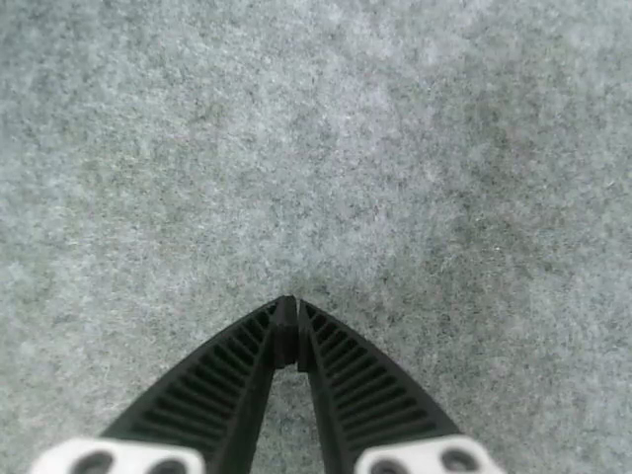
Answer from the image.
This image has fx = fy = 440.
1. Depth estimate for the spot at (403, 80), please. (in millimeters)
149 mm
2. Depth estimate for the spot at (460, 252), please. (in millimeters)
145 mm
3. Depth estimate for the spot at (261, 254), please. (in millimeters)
137 mm
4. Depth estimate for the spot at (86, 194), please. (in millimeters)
134 mm
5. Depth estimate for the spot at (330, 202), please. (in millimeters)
142 mm
